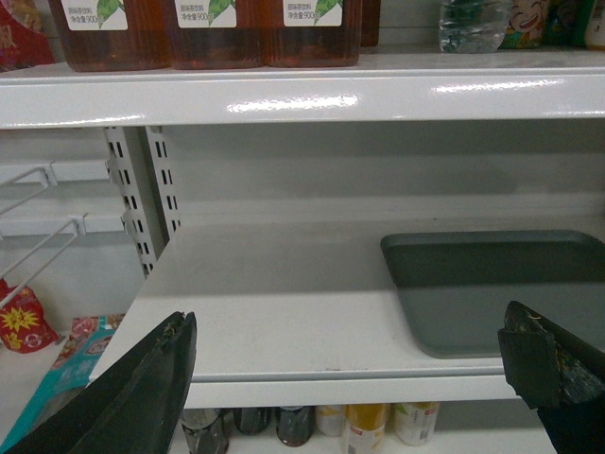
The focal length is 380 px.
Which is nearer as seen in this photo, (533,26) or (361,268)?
(533,26)

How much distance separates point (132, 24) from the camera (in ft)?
0.806

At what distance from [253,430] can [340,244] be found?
13.33 inches

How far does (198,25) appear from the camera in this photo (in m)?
0.240

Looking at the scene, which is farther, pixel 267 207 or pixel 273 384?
pixel 267 207

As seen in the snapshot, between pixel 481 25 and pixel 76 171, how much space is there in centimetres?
59.1

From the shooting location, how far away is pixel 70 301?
730 mm

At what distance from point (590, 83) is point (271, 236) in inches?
18.59

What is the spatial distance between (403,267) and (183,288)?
0.310 metres

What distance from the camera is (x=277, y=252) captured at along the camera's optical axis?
0.594 meters

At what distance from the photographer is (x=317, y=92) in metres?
0.244

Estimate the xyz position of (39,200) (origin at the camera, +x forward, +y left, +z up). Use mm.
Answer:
(621, 450, 54)

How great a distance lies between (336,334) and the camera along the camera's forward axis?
0.438m

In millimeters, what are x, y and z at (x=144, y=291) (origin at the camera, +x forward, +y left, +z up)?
(513, 228, -79)

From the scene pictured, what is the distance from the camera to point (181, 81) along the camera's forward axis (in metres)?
0.238

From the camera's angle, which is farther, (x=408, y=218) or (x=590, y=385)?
(x=408, y=218)

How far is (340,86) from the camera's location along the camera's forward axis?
243 mm
